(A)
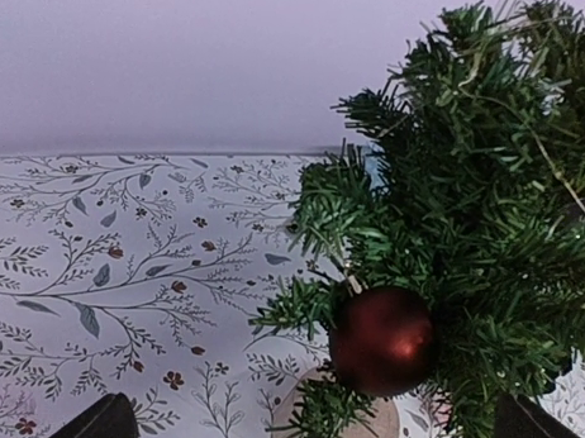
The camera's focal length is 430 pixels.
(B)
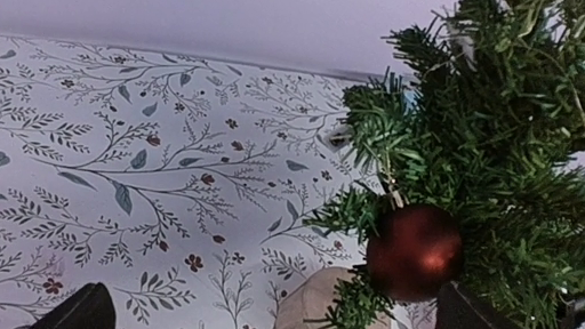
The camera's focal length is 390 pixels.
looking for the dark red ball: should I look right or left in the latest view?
right
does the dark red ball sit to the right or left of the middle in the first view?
right
